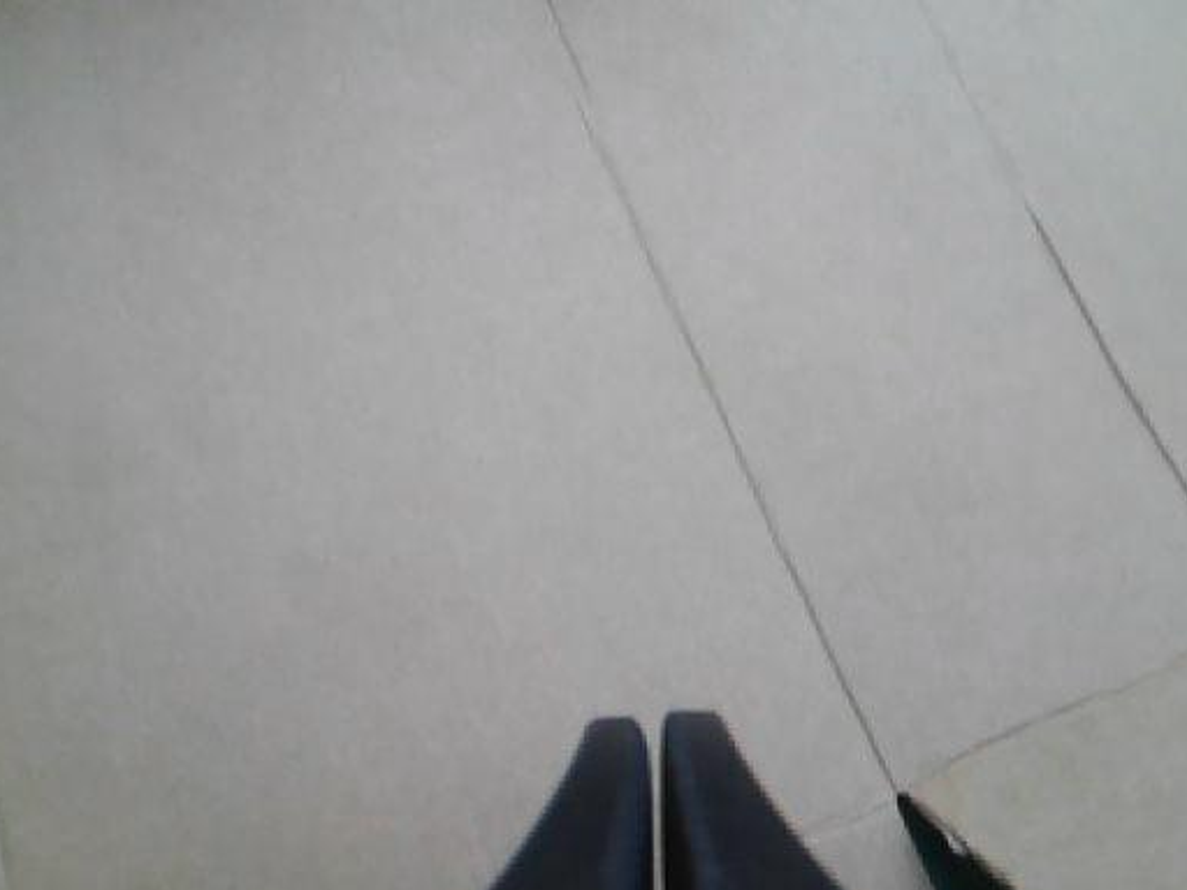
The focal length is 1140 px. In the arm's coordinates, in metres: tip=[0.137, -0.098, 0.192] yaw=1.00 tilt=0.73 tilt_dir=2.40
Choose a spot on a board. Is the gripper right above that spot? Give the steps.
Board: pixel (374, 346)
Going straight down, the gripper lands at: (574, 855)
Error right in the image ~ -0.042 m
Error up in the image ~ 0.103 m
Image right, in the arm's axes = (cos(yaw), sin(yaw)) = (cos(1.00), sin(1.00)) = (0.540, 0.841)
Image up, in the arm's axes = (-sin(yaw), cos(yaw)) = (-0.841, 0.540)
Move = error right * image right + error up * image up = -0.042 * (0.540, 0.841) + 0.103 * (-0.841, 0.540) = (-0.109, 0.020) m
Target = tip + move = (0.137, -0.098) + (-0.109, 0.020) = (0.028, -0.078) m
Distance to move = sqrt((-0.109)**2 + 0.020**2) = 0.111 m
Lined up (within 0.02 m)? 0.111 >= 0.02, so no
